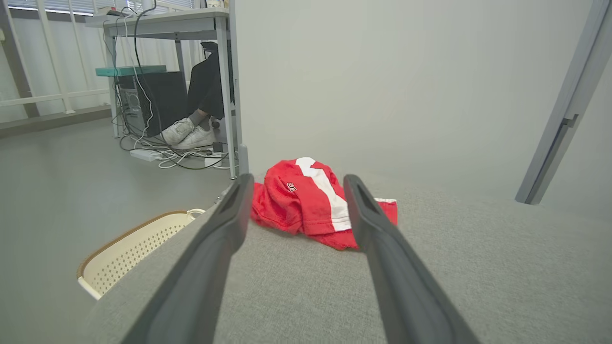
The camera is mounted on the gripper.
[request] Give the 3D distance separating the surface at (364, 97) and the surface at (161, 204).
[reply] About 976 millimetres apart.
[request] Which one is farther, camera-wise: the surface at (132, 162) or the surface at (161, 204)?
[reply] Farther: the surface at (132, 162)
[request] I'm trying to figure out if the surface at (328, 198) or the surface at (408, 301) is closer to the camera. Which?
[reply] The surface at (408, 301), by the look of it.
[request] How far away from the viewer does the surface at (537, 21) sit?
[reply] That's 516 millimetres.
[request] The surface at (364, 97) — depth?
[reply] 743 millimetres, roughly.
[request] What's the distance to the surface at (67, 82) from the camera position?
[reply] Approximately 2022 millimetres.
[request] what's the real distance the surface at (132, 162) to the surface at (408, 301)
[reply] Estimated: 1751 millimetres.
